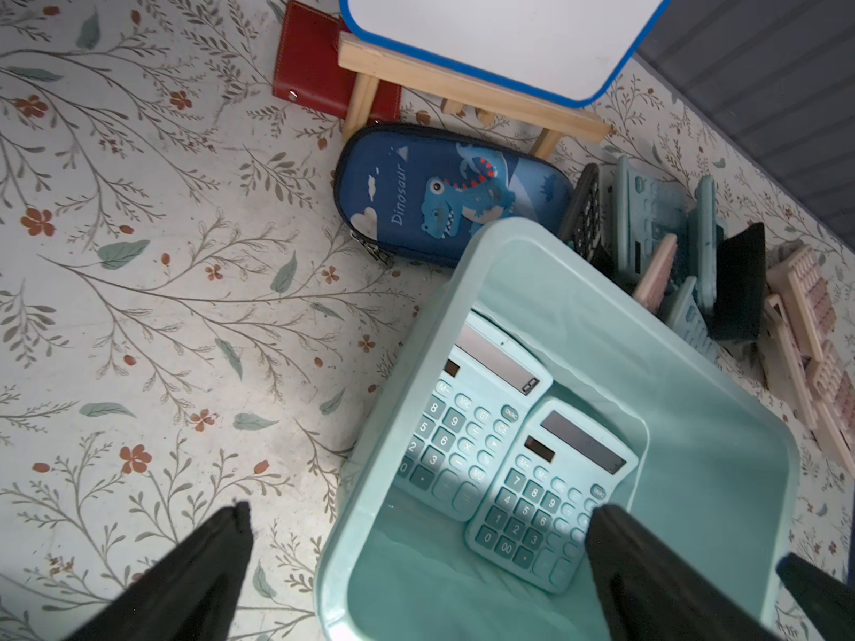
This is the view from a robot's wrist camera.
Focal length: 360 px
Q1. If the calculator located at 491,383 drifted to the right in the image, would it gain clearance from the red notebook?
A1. yes

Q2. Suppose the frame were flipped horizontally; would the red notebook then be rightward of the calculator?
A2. yes

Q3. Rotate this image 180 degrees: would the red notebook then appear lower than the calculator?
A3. yes

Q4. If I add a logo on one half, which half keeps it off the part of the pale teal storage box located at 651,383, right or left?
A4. left

